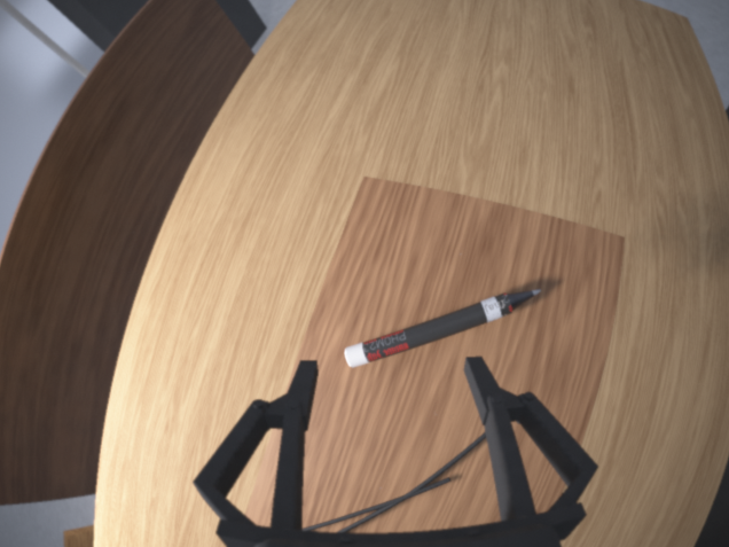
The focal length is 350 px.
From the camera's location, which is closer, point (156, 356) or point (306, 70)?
point (156, 356)

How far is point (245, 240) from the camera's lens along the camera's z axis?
312 mm

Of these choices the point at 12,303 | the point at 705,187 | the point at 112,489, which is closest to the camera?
the point at 705,187

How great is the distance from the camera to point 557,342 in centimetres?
21.4

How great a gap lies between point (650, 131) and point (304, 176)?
339 millimetres

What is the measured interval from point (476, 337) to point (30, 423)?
718 millimetres

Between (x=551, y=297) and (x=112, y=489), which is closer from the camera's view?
(x=551, y=297)

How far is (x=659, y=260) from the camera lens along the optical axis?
202 mm

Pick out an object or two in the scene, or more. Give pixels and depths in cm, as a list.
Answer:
- marker (437, 328): 22.7 cm

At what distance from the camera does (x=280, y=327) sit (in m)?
0.277

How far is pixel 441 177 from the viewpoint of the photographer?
0.273 meters

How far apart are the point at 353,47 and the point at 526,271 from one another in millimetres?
320

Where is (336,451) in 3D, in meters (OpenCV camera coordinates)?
(-0.021, 0.133, 0.236)

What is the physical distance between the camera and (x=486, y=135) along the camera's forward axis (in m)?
0.272

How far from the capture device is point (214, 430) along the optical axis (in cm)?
26.8

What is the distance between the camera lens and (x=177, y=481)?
0.265 m

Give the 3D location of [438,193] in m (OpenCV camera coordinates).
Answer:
(0.060, -0.065, 0.270)

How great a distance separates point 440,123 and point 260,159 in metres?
0.184
